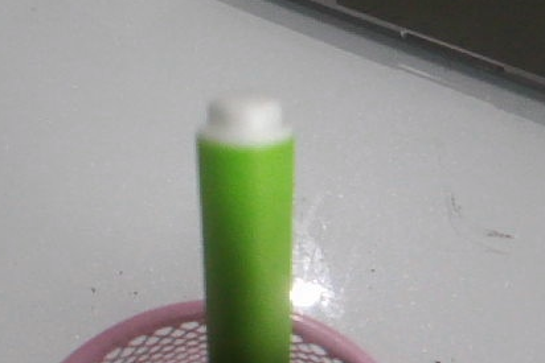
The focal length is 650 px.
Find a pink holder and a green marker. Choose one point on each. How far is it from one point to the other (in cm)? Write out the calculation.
Pink holder: pixel (167, 337), depth: about 19.3 cm
Green marker: pixel (246, 147), depth: about 8.6 cm
Difference across the image: about 4.6 cm
Depth difference = 19.3 - 8.6 = 10.7 cm
Straight-line distance = sqrt(difference across the image^2 + depth difference^2) = sqrt(4.6^2 + 10.7^2) = 11.6 cm
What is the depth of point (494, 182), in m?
0.29
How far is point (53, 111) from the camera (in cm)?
32.4
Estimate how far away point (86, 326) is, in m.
0.26
